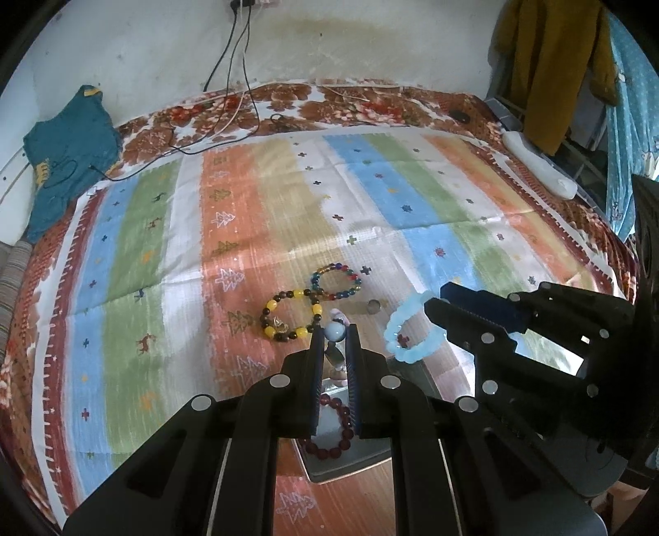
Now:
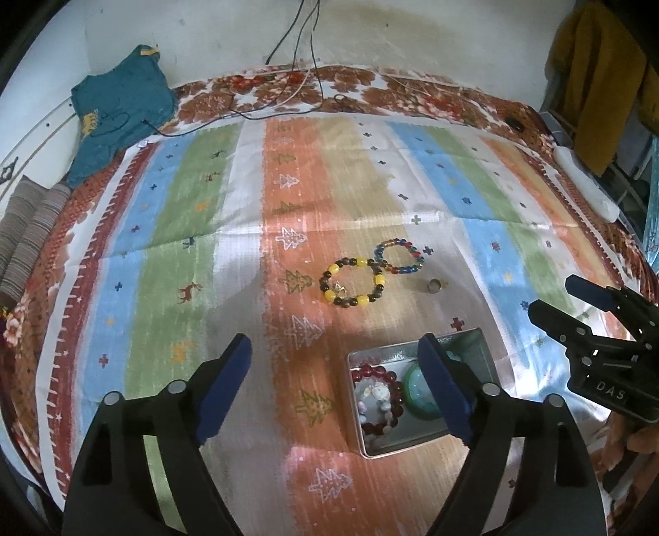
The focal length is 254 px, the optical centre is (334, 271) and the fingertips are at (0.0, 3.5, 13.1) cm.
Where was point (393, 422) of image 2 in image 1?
[345, 445]
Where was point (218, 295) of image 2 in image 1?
[170, 343]
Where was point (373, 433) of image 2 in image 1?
[329, 457]
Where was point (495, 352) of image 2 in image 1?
[444, 363]
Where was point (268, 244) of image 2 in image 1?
[209, 288]
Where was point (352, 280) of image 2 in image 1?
[291, 313]
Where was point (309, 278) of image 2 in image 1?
[249, 317]
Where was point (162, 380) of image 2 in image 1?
[136, 428]
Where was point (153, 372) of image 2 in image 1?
[128, 422]
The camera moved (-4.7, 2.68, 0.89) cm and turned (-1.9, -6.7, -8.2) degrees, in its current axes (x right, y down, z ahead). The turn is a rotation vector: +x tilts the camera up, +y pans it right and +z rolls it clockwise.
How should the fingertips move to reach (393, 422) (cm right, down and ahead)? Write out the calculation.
Match in image 1: (345, 445)
Lens distortion: too large to triangulate
Depth by eye ≈ 21.7 cm
Right of the camera ≈ 6.0 cm
Down from the camera ≈ 15.1 cm
Offset = (right, down, depth) − fingertips = (6.0, 15.1, 21.7) − (0.0, 3.5, 13.1) = (6.0, 11.6, 8.6) cm
Between the fingers? no
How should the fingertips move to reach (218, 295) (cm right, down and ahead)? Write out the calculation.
Match in image 1: (170, 343)
Lens distortion: too large to triangulate
Depth by eye ≈ 28.1 cm
Right of the camera ≈ -13.9 cm
Down from the camera ≈ 2.8 cm
Offset = (right, down, depth) − fingertips = (-13.9, 2.8, 28.1) − (0.0, 3.5, 13.1) = (-13.9, -0.7, 15.0) cm
Between the fingers? no
